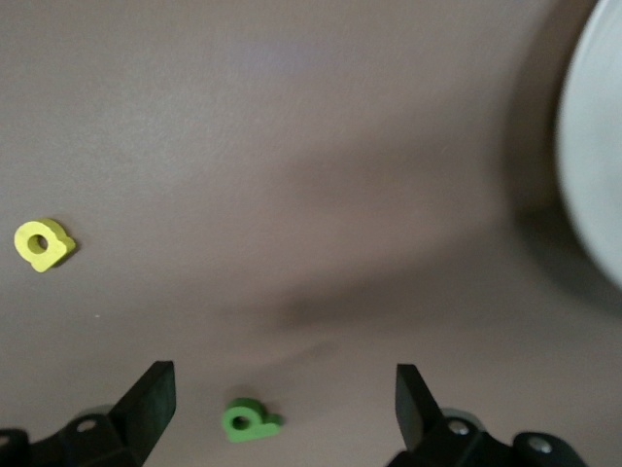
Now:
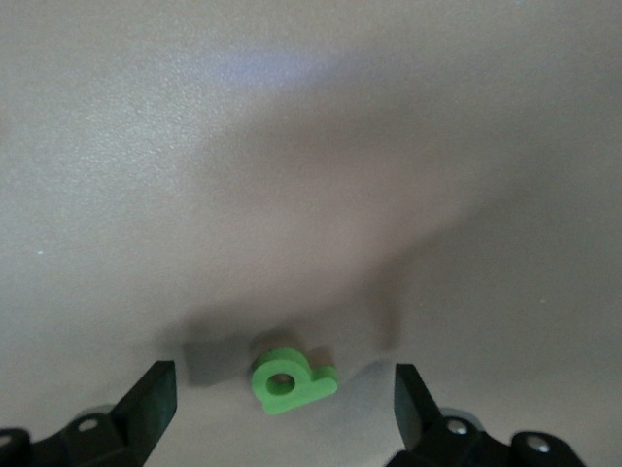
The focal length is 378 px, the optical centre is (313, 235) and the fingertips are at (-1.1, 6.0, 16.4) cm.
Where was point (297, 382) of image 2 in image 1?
[253, 423]
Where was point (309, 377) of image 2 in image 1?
[261, 421]
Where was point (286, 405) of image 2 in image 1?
[243, 437]
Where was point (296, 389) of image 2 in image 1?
[251, 428]
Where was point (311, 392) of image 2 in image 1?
[261, 431]
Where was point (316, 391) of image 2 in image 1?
[265, 431]
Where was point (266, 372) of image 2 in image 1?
[232, 414]
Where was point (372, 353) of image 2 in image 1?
[304, 410]
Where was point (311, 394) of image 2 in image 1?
[261, 432]
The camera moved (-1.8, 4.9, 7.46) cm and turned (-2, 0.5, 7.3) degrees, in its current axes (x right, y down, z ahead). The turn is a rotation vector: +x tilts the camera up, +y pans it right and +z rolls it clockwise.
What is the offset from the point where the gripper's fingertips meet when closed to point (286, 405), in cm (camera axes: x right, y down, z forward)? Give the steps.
Same point in image 1: (243, 437)
Lens distortion: small, but the parallax is too slight for a reliable depth
Depth ≈ 15.3 cm
Right of the camera = (x − centre x) × depth ÷ focal length = (286 − 313) × 15.3 ÷ 378 = -1.1 cm
Down from the camera = (y − centre y) × depth ÷ focal length = (405 − 235) × 15.3 ÷ 378 = 6.9 cm
Offset = (right, down, depth) − fingertips = (-1.1, 6.9, 15.3) − (-1.1, 6.0, 16.4) = (0.0, 0.9, -1.1) cm
Between the fingers? yes
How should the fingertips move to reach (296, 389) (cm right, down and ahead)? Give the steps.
Same point in image 1: (251, 428)
Lens distortion: small, but the parallax is too slight for a reliable depth
Depth ≈ 15.1 cm
Right of the camera = (x − centre x) × depth ÷ focal length = (296 − 313) × 15.1 ÷ 378 = -0.7 cm
Down from the camera = (y − centre y) × depth ÷ focal length = (389 − 235) × 15.1 ÷ 378 = 6.2 cm
Offset = (right, down, depth) − fingertips = (-0.7, 6.2, 15.1) − (-1.1, 6.0, 16.4) = (0.4, 0.2, -1.3) cm
Between the fingers? yes
